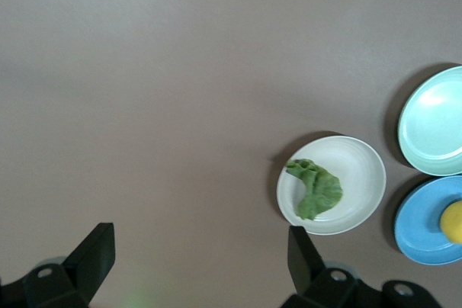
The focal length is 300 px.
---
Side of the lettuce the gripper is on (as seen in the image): left
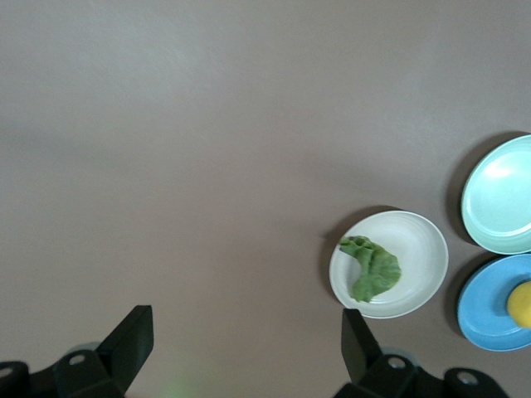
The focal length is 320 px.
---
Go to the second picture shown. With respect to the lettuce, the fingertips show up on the left side of the frame.
